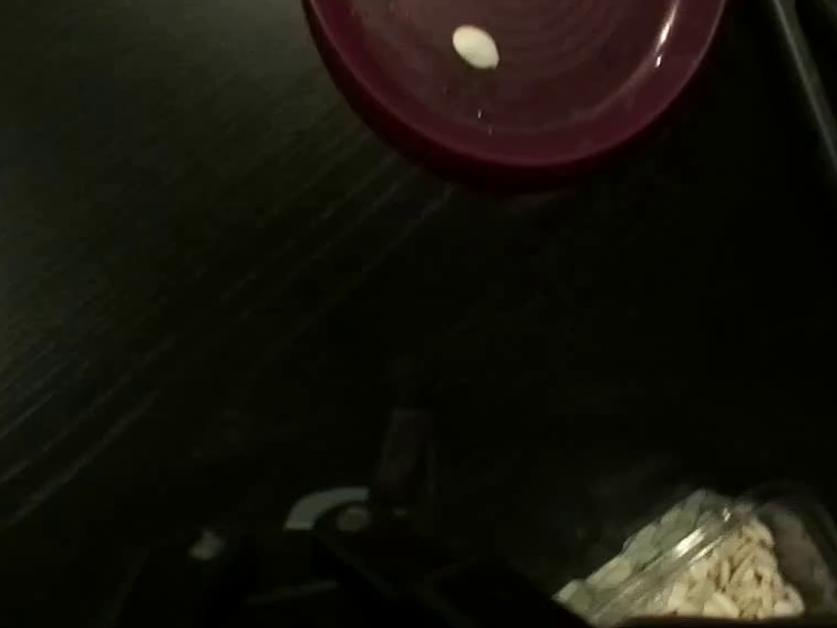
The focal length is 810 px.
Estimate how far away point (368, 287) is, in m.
0.355
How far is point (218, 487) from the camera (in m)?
0.355
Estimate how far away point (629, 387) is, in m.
0.392
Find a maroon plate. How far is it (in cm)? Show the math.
Position in the image: (597, 18)
Endpoints: (330, 60), (701, 60)
Size in the image = 701 - 330 = 371 px
Real size: about 16.0 cm
Distance from the camera = focal length * real size / size in the image = 810 * 16.0 / 371 = 34.9 cm
